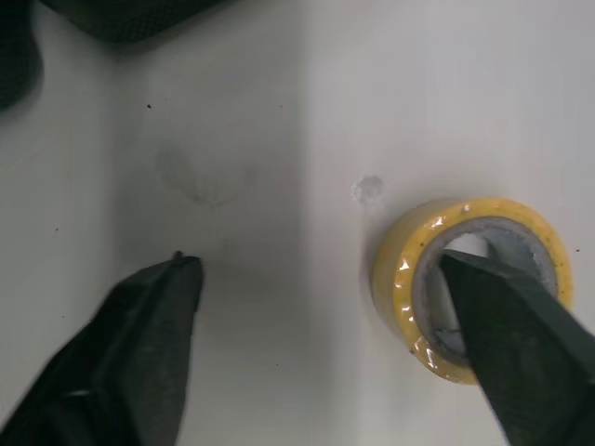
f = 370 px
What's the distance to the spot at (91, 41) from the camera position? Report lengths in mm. Approximately 92 mm.
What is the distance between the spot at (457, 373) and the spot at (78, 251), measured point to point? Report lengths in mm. Approximately 101 mm.
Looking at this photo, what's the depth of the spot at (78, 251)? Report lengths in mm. Approximately 95 mm.
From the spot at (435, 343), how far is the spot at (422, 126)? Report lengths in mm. Approximately 58 mm.
